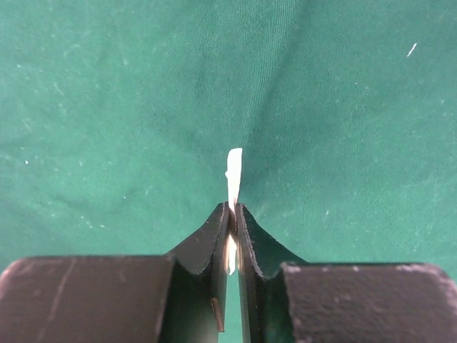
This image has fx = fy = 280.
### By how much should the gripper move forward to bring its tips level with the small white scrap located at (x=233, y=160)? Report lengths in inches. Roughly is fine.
2

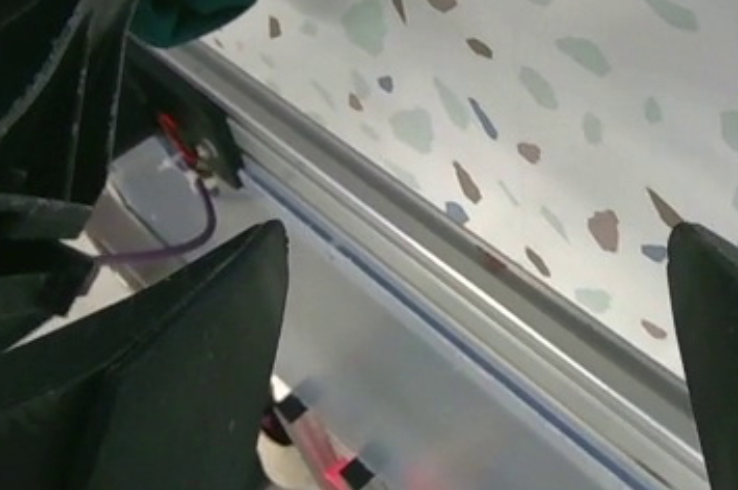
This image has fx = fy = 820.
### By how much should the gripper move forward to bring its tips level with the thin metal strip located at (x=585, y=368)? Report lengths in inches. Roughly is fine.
2

